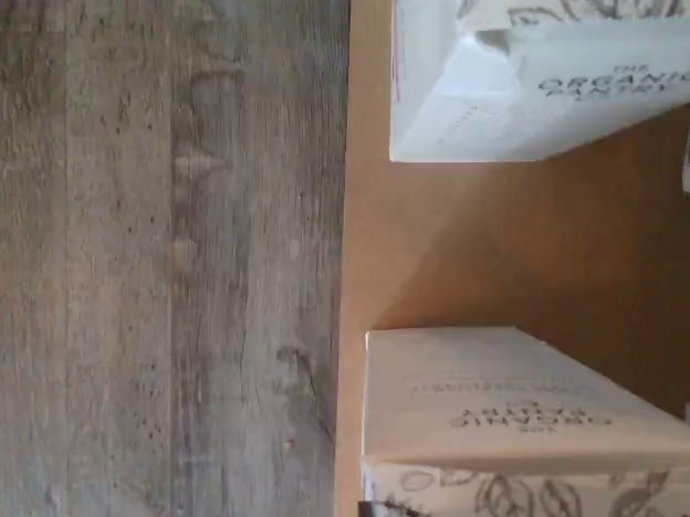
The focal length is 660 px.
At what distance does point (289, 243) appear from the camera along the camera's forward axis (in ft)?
1.19

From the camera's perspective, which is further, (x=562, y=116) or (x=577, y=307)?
(x=577, y=307)

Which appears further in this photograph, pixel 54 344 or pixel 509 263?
pixel 54 344

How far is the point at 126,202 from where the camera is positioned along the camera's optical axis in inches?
14.20

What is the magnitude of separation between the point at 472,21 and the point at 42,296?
0.32 metres

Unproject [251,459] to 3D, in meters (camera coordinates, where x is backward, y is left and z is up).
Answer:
(-0.367, 0.052, -0.111)

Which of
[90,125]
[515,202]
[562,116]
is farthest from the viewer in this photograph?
[90,125]

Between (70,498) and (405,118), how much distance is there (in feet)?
0.94

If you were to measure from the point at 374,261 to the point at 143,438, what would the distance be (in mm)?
172

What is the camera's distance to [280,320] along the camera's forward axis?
365mm

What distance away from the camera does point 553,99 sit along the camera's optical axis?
0.14m

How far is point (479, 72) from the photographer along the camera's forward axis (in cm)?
12.5

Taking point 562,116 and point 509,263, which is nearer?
point 562,116

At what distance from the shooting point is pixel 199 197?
1.187 feet

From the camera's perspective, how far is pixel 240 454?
1.205ft

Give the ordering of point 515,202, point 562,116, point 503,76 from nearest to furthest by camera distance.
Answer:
point 503,76 → point 562,116 → point 515,202

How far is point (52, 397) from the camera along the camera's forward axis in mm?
364

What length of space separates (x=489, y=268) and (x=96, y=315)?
0.21 m

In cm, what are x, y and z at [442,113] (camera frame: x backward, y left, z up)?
(-17.1, -2.5, 3.7)

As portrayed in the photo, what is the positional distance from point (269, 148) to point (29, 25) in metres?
0.14

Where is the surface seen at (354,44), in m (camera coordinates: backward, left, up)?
(-0.293, -0.004, 0.093)

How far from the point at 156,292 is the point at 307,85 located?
5.44 inches

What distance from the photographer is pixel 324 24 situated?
36.0 centimetres
